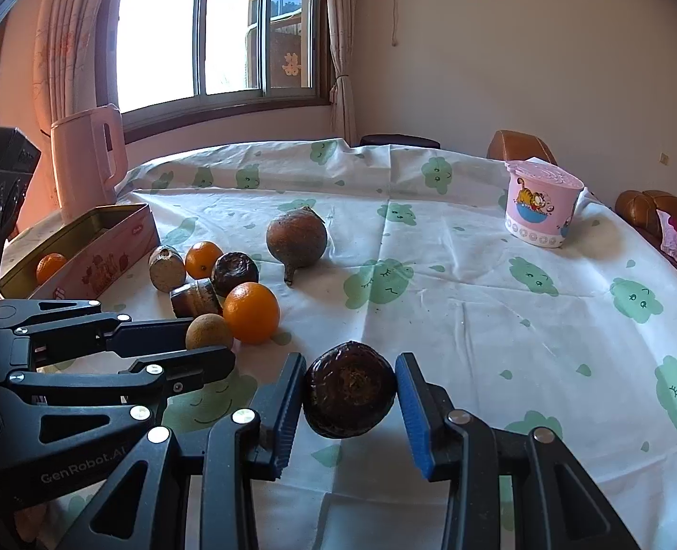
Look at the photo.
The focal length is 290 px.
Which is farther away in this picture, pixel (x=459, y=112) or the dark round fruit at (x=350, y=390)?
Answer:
pixel (x=459, y=112)
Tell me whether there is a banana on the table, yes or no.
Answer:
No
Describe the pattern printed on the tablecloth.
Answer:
green clouds with smiling faces
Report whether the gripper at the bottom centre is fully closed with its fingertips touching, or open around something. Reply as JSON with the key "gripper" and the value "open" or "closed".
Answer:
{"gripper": "open"}
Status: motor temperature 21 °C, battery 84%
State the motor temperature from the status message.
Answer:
21 °C
